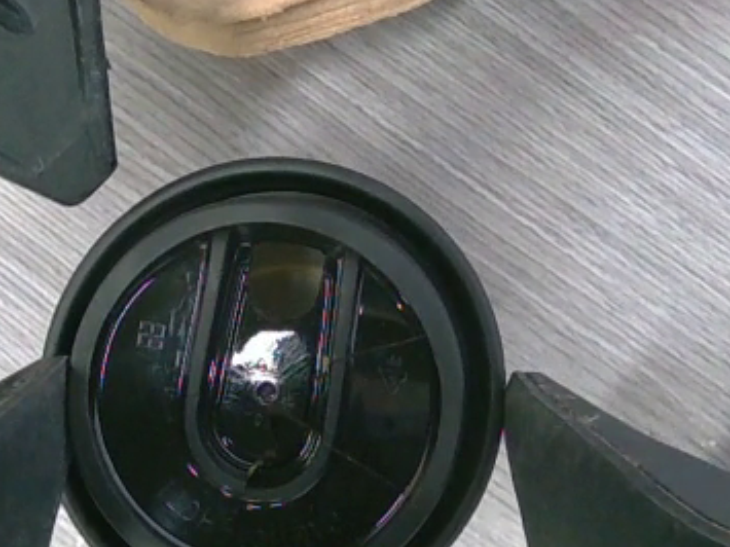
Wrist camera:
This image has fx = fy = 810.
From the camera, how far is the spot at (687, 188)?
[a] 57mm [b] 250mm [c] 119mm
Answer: b
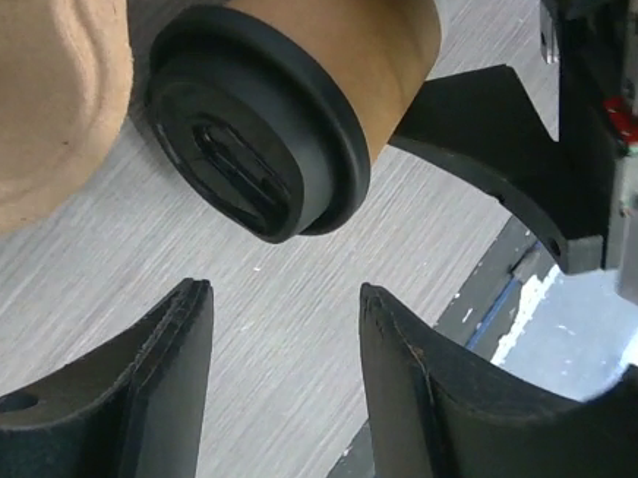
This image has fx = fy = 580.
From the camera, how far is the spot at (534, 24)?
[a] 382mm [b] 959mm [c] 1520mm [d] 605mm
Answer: a
